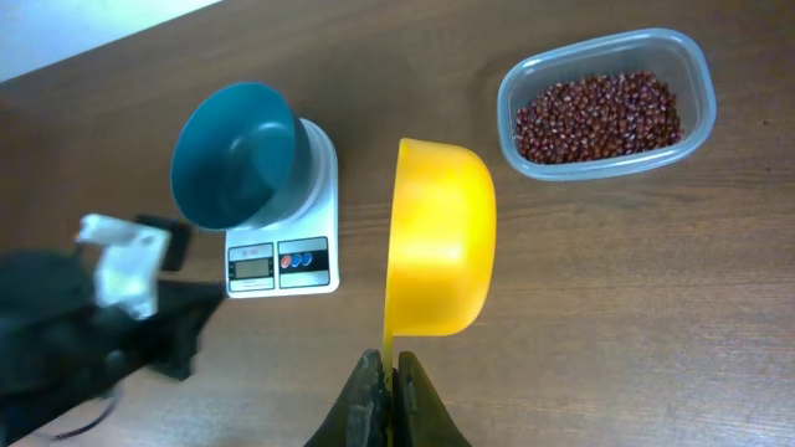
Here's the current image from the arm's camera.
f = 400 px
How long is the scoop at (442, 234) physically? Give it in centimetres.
5.2
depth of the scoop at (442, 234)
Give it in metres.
0.099
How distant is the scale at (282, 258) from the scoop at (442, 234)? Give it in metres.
0.404
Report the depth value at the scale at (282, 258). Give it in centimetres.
47.5
